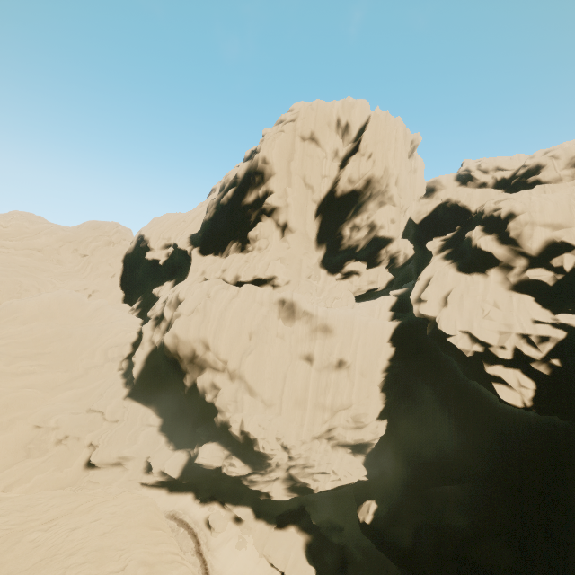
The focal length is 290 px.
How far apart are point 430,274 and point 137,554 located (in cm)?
2784

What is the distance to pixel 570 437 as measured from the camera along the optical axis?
15133 millimetres

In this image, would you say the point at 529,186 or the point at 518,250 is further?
the point at 529,186

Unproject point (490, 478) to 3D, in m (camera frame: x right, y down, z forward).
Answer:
(11.91, 11.23, 16.91)

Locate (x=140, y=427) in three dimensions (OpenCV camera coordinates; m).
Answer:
(-12.76, 12.13, 24.97)

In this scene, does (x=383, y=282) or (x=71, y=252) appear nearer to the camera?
(x=383, y=282)

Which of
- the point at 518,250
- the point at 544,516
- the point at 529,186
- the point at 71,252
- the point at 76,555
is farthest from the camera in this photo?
the point at 71,252

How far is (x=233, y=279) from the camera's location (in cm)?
2575

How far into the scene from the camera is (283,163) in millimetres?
27031

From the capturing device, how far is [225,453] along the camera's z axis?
21266 mm

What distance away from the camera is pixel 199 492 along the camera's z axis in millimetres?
23172

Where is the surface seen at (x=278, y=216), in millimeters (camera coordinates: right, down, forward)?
(-902, -6742, 27484)

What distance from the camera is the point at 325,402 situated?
71.6 feet

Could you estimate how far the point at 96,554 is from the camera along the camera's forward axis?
30.1ft

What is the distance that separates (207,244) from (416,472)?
27486 millimetres

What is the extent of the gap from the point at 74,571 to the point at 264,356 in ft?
48.5

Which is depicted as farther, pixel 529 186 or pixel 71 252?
pixel 71 252

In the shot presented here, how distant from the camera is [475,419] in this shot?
731 inches

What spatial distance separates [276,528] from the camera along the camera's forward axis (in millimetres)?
22781

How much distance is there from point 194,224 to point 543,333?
39782 mm

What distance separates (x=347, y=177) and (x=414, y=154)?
1914cm

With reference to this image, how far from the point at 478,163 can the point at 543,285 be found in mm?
29440

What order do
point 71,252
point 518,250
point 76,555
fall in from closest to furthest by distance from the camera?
point 76,555 < point 518,250 < point 71,252
